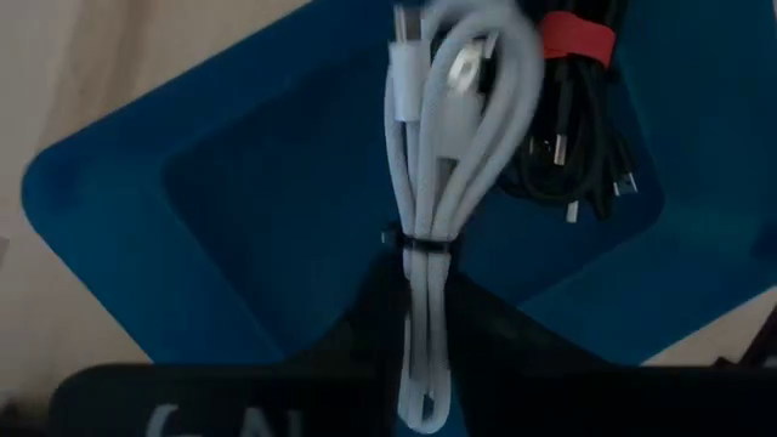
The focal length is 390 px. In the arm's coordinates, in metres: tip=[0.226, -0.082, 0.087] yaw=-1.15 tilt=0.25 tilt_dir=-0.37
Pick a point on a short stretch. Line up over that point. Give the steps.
Short stretch: pixel (423, 308)
Going straight down, the gripper lands at: (377, 227)
Gap right in the picture ≈ -0.004 m
Gap up in the picture ≈ 0.000 m
Picture right, in the arm's axes = (cos(yaw), sin(yaw)) = (cos(-1.15), sin(-1.15)) = (0.408, -0.913)
Picture up, in the arm's axes = (-sin(yaw), cos(yaw)) = (0.913, 0.408)
Move = gap right × picture right + gap up × picture up = -0.004 × (0.408, -0.913) + 0.000 × (0.913, 0.408) = (-0.002, 0.004) m
Target = tip + move = (0.226, -0.082) + (-0.002, 0.004) = (0.224, -0.078) m
Length of the move = √((-0.002)² + 0.004²) = 0.004 m
Lined up to begin with (within 0.02 m)? 0.004 < 0.02, so yes
